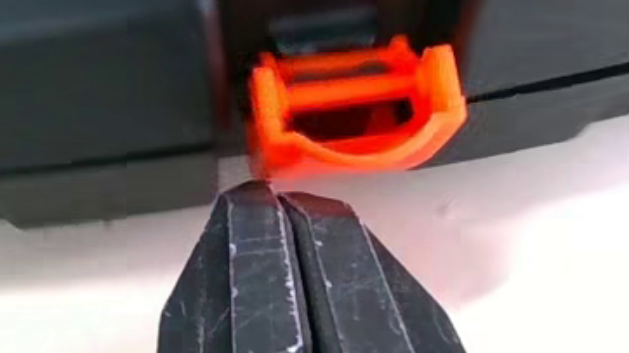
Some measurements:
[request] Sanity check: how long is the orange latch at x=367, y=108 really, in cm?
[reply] Approx. 2.8 cm.
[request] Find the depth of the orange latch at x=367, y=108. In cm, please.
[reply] Approx. 10.0 cm.
